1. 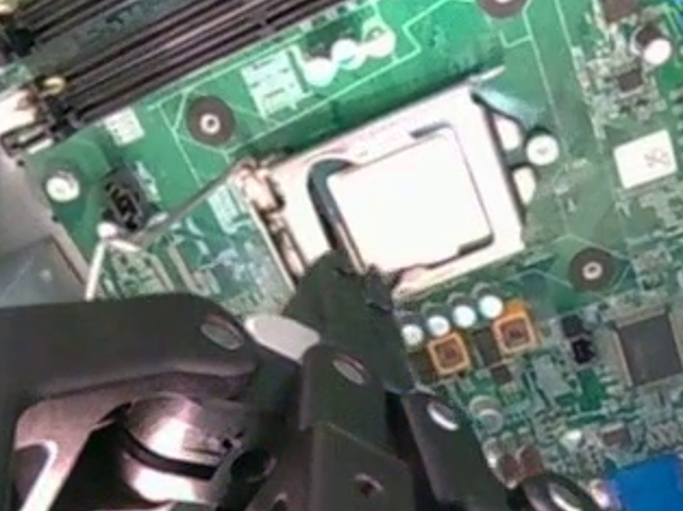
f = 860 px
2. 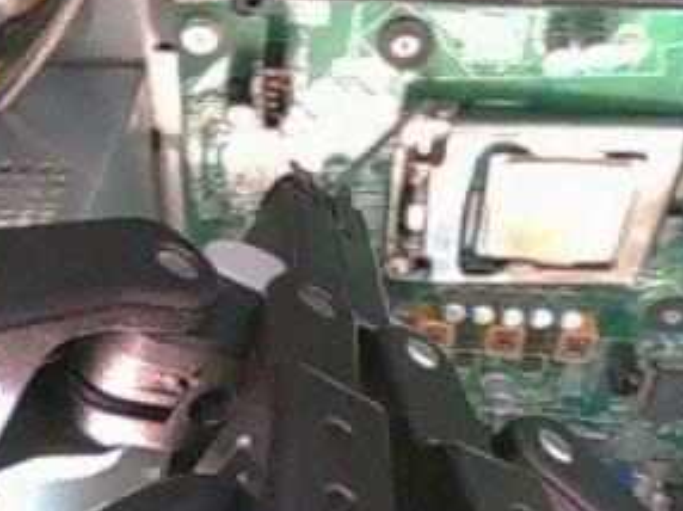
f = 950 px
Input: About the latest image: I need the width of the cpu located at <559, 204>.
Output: ~0.038 metres.
